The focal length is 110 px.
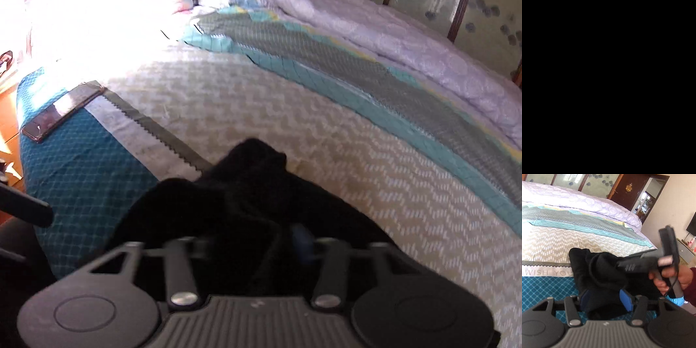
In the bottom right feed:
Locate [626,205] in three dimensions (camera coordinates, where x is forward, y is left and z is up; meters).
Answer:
(2.492, -0.458, 1.496)

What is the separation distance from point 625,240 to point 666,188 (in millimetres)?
2113

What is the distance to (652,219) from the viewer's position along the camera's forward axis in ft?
6.634

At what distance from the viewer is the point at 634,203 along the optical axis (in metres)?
2.576

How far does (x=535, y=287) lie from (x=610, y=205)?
1.204 metres

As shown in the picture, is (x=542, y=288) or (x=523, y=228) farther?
(x=523, y=228)

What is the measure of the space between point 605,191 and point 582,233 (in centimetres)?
198.2

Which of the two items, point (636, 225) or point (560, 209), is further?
point (636, 225)

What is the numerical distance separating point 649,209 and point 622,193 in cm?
76.6

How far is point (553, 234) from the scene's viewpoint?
0.402 m

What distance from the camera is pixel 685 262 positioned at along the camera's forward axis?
105.3 centimetres

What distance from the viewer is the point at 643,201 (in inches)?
100.38

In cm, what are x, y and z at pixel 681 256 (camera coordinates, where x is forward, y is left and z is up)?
(110.6, -93.1, 7.0)

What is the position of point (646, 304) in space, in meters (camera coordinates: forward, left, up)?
(0.081, -0.033, -0.037)

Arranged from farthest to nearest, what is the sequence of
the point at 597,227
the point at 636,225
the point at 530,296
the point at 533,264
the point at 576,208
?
the point at 636,225
the point at 576,208
the point at 597,227
the point at 533,264
the point at 530,296

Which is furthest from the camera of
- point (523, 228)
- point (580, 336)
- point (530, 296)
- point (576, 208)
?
point (576, 208)

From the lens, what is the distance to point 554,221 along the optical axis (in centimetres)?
50.0

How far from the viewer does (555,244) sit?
0.350m

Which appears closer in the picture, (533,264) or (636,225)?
(533,264)

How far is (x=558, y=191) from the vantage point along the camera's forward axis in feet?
2.938

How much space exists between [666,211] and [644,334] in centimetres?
226.7

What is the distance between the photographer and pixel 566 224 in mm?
525

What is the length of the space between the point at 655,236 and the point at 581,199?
5.152 feet
